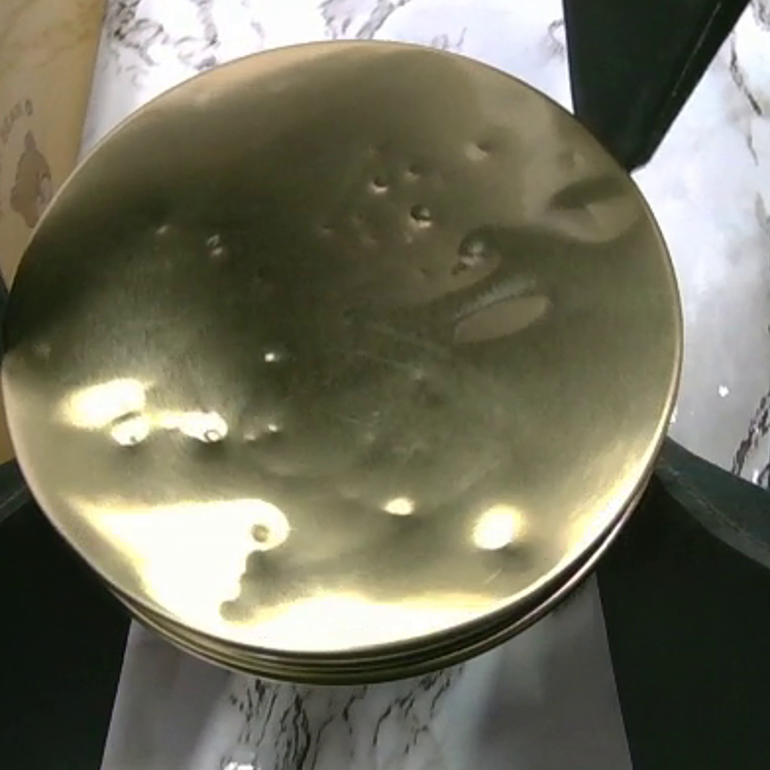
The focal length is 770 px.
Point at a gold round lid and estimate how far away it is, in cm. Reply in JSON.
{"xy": [344, 325], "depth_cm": 9.0}
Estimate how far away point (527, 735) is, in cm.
13.3
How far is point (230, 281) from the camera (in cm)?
9.3
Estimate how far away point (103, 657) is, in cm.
11.5
